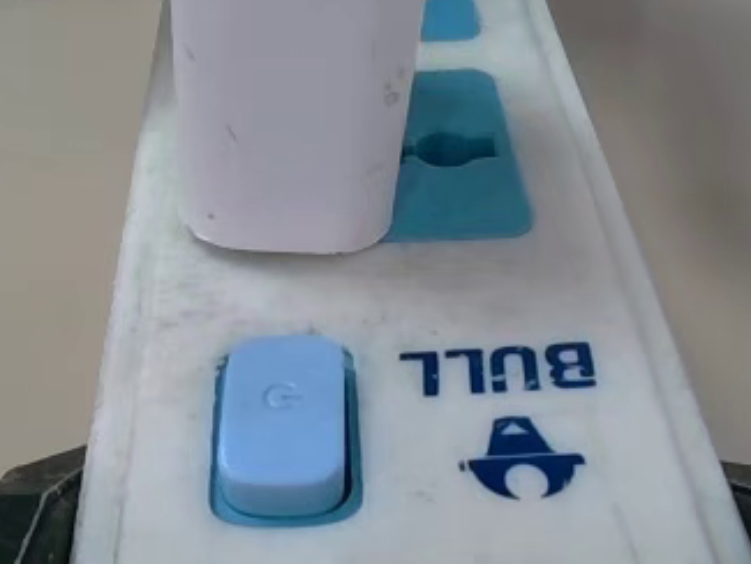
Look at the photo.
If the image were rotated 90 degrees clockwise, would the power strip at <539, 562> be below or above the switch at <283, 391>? below
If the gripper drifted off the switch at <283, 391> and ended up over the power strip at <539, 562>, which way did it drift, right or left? right
